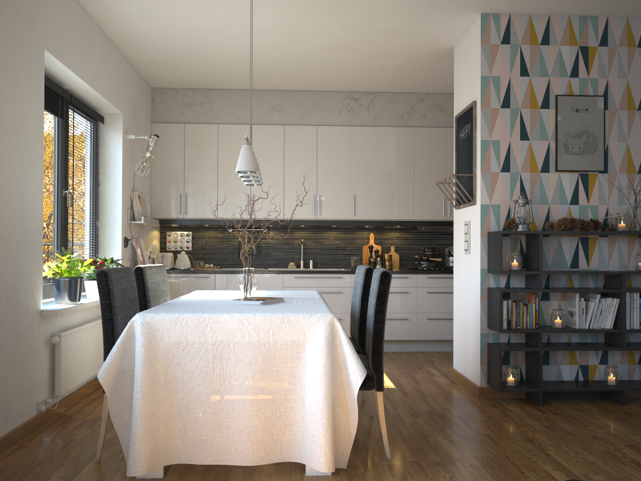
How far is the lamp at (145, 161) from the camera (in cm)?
502.0
